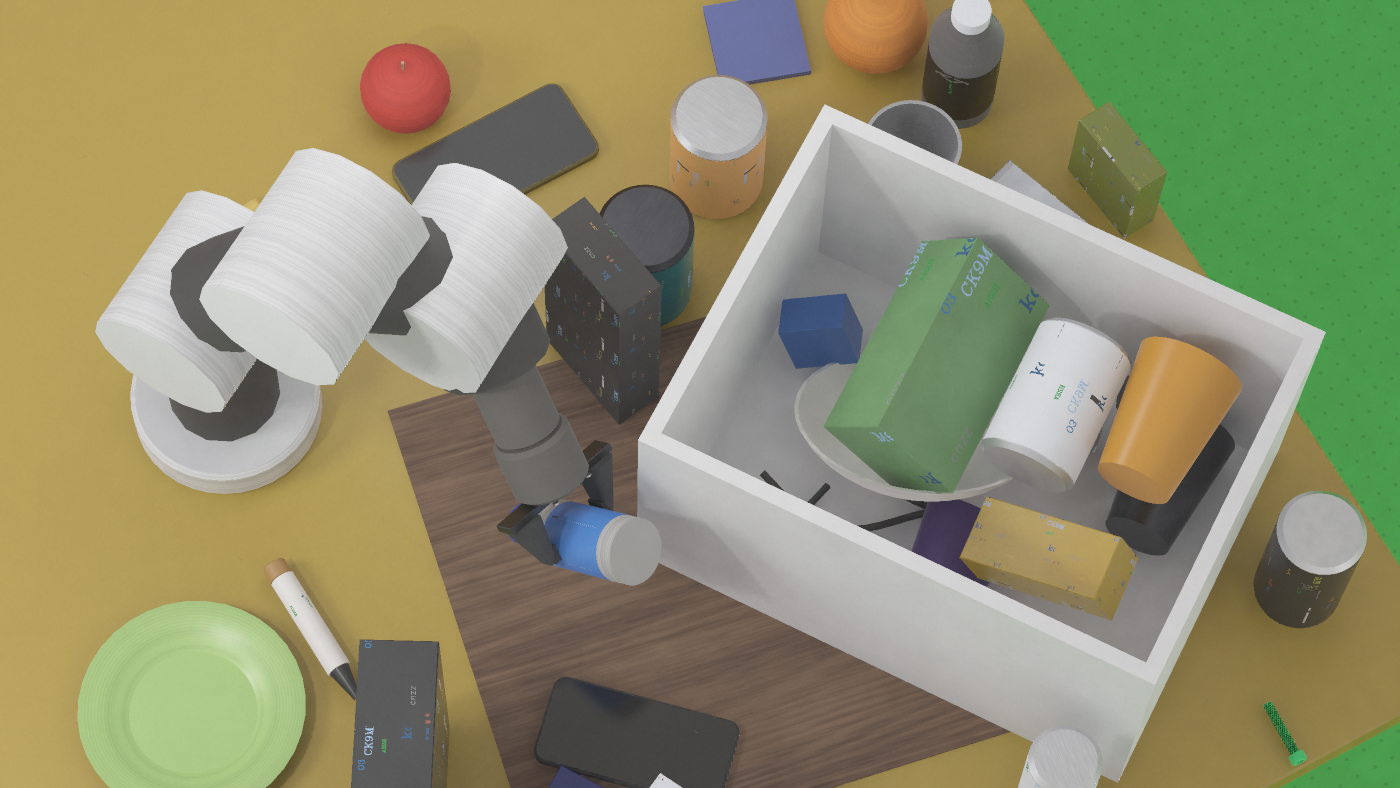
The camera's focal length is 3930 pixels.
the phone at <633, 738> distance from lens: 2.9 m
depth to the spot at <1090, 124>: 3.0 m
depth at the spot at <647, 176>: 3.1 m
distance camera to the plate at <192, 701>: 2.9 m
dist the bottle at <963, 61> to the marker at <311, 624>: 0.7 m
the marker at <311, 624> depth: 2.9 m
